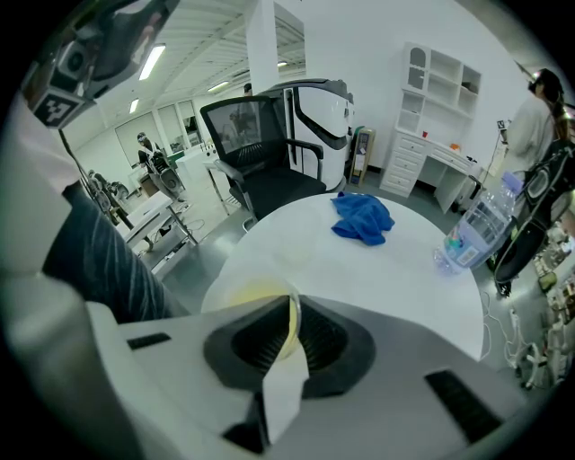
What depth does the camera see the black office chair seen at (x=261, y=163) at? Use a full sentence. The black office chair seen at (x=261, y=163) sits 89.4 centimetres from the camera.
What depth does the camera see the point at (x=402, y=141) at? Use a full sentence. The point at (x=402, y=141) sits 103.4 centimetres from the camera.
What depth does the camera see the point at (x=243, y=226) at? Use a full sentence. The point at (x=243, y=226) sits 123.4 centimetres from the camera.
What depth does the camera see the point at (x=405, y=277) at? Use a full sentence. The point at (x=405, y=277) sits 17.1 centimetres from the camera.
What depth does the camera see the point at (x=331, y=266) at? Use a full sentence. The point at (x=331, y=266) sits 20.2 centimetres from the camera.
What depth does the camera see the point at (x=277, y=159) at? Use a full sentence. The point at (x=277, y=159) sits 94.7 centimetres from the camera.
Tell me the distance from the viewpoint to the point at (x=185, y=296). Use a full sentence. The z-distance from the camera to the point at (x=185, y=296) is 82.3 centimetres.
